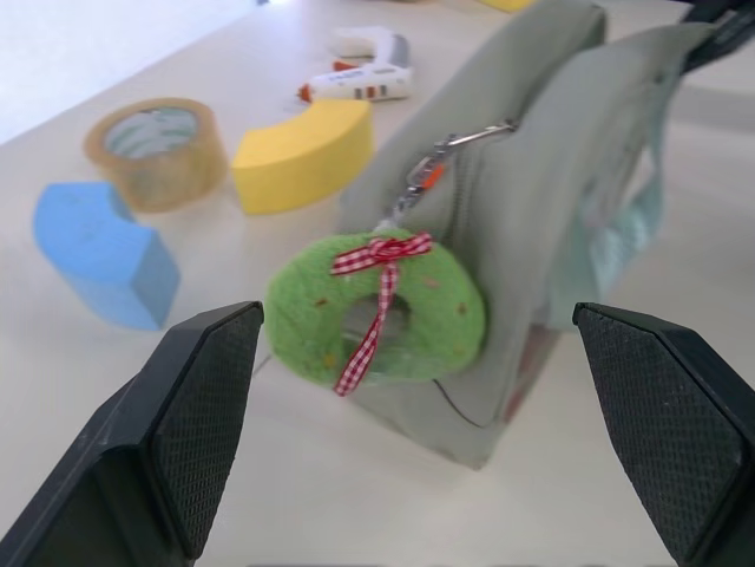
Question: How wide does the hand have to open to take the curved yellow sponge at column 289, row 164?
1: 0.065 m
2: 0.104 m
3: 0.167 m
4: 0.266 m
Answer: 1

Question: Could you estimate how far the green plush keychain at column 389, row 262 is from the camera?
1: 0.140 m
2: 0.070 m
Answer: 1

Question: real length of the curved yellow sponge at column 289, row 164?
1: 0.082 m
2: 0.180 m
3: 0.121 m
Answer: 3

